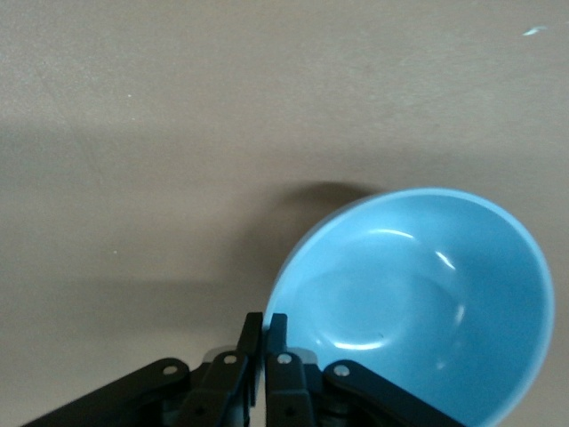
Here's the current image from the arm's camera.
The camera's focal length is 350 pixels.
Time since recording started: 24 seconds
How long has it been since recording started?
It has been 24 seconds since recording started.
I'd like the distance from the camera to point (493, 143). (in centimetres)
18.8
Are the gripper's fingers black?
Yes, the gripper's fingers are black.
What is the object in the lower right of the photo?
It is a light blue bowl.
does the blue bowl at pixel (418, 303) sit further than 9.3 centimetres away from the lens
yes
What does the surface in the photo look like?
It is a plain, smooth, greyish-beige surface.
